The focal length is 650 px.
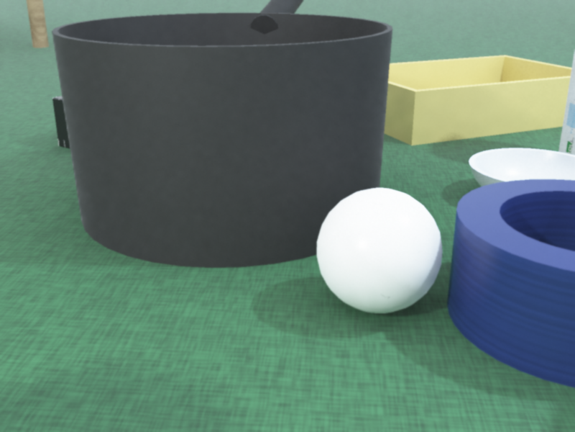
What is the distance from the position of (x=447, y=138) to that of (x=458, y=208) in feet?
1.001

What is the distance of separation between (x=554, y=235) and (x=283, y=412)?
172mm

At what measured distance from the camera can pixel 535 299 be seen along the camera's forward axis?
24.7 cm

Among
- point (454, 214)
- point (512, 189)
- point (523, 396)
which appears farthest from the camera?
point (454, 214)

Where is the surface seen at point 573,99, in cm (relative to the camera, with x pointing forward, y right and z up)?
(47.6, 20.9, 8.5)

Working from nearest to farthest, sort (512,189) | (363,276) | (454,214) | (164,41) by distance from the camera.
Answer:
(363,276)
(512,189)
(454,214)
(164,41)

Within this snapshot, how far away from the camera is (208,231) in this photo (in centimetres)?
33.8

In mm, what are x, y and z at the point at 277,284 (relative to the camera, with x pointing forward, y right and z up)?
(329, -5, -34)

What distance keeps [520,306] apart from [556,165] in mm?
241

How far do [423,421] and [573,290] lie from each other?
72 mm

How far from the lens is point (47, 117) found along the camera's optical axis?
26.55 inches

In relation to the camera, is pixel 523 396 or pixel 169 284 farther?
pixel 169 284

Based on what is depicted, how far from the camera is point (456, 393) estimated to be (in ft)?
0.808

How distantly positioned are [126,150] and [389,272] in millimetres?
150

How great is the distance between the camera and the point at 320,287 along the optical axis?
325mm

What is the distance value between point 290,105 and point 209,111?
4.0cm

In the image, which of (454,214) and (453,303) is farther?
(454,214)

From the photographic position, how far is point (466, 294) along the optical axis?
0.278m

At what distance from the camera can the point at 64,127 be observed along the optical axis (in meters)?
0.556

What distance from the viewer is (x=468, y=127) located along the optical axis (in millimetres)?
589

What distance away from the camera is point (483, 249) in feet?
0.860

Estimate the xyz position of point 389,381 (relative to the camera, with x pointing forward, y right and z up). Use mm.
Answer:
(253, 40, -64)
